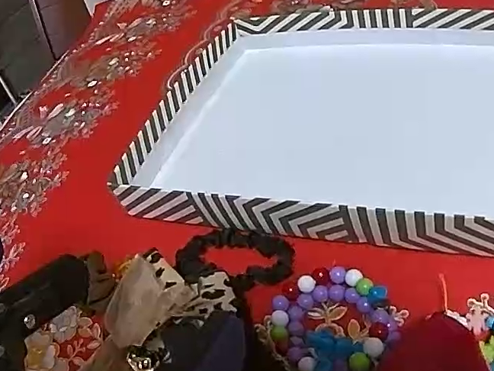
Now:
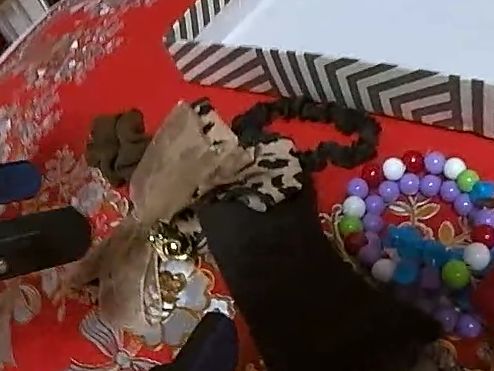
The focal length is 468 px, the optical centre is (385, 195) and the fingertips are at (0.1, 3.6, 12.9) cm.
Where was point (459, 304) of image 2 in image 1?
out of view
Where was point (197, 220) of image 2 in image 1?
[160, 339]
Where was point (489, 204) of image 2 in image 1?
[382, 304]
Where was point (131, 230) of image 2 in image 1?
[110, 354]
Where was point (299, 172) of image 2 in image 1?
[234, 298]
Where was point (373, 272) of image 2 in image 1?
[300, 367]
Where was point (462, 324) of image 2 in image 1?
out of view
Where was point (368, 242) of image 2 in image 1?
[293, 344]
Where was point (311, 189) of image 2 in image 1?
[245, 307]
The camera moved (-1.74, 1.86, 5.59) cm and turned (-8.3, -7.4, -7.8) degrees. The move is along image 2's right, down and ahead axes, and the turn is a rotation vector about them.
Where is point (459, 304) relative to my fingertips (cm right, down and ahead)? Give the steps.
Match in image 1: out of view, so can't triangulate
Estimated depth ≈ 15.5 cm
Right of the camera = (x - centre x) · depth / focal length = (459 - 385) · 15.5 / 468 = 2.5 cm
Down from the camera = (y - centre y) · depth / focal length = (304 - 195) · 15.5 / 468 = 3.6 cm
From the fingertips = (right, down, depth) - fingertips = (2.5, 3.6, 15.5) - (0.1, 3.6, 12.9) = (2.4, 0.0, 2.6) cm
Would the fingertips close on that exact spot? no
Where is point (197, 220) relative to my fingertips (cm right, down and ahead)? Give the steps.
Match in image 1: (160, 339)
Lens distortion: too large to triangulate
Estimated depth ≈ 18.9 cm
Right of the camera ≈ -8.1 cm
Down from the camera ≈ 1.1 cm
From the fingertips = (right, down, depth) - fingertips = (-8.1, 1.1, 18.9) - (0.1, 3.6, 12.9) = (-8.2, -2.5, 6.0) cm
Would the fingertips close on that exact spot? no
